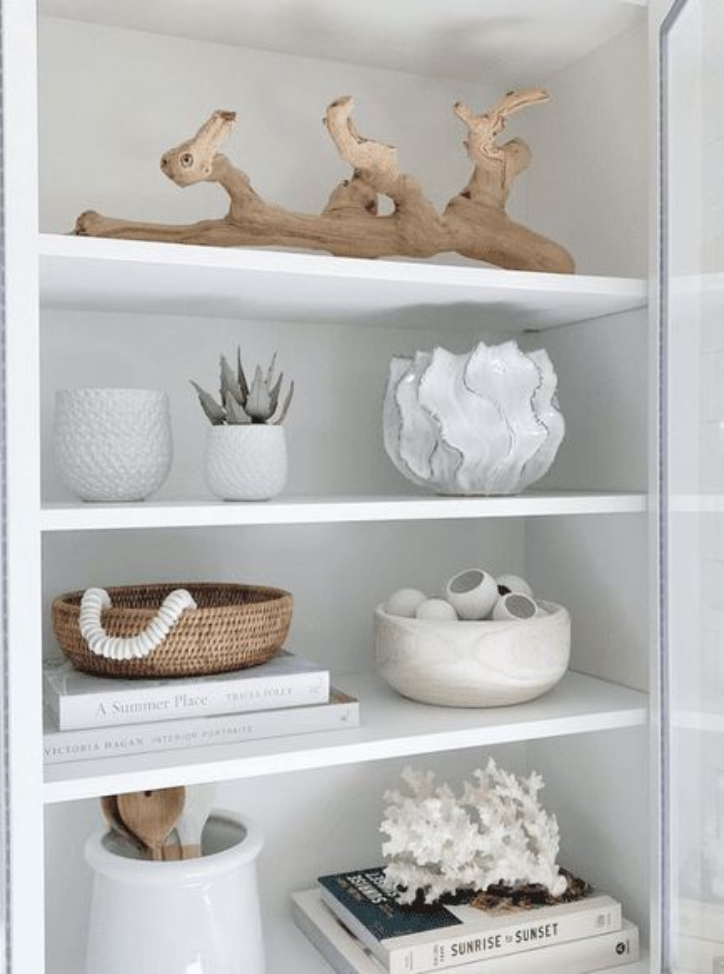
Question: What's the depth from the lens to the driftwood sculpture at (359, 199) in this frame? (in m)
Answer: 1.690 metres

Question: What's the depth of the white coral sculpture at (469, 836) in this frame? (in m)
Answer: 1.762 metres

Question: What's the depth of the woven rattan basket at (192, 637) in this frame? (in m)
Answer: 1.594 metres

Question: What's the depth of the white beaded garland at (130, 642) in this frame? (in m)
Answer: 1.558 metres

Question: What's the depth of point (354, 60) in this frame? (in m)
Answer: 1.897 metres

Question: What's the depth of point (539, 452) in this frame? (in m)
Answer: 1.734 metres

